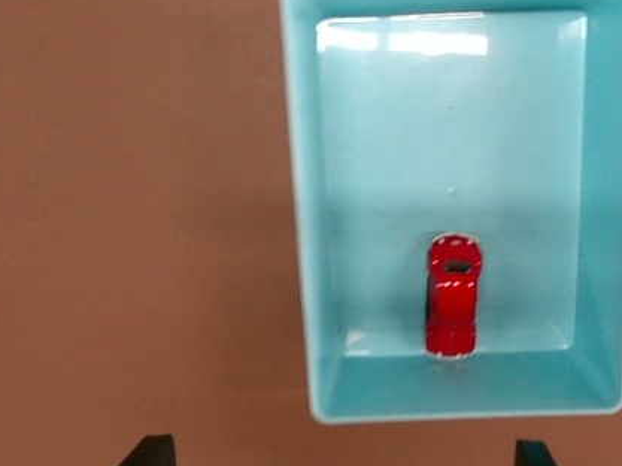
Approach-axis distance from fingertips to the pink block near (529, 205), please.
I can't answer that: there isn't a pink block in the photo.
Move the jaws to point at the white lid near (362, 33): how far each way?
I don't see a white lid.
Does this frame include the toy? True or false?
True.
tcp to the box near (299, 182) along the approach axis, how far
0.257 m.
